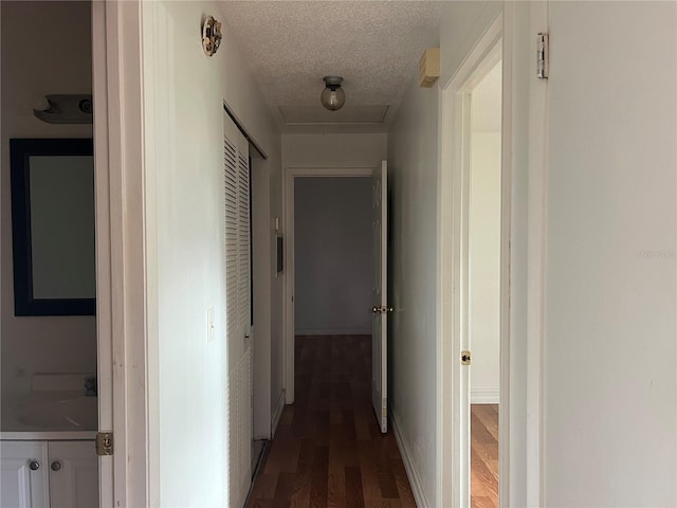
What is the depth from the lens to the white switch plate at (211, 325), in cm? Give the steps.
Edge pixels: (211, 308), (211, 341)
Physical size across the line of sight ≈ 13.2 cm
Size in the image = 341 − 308 = 33 px
Focal length ≈ 420 px
Distance from the camera = focal length × physical size / size in the image = 420 × 13.2 / 33 = 168.0 cm
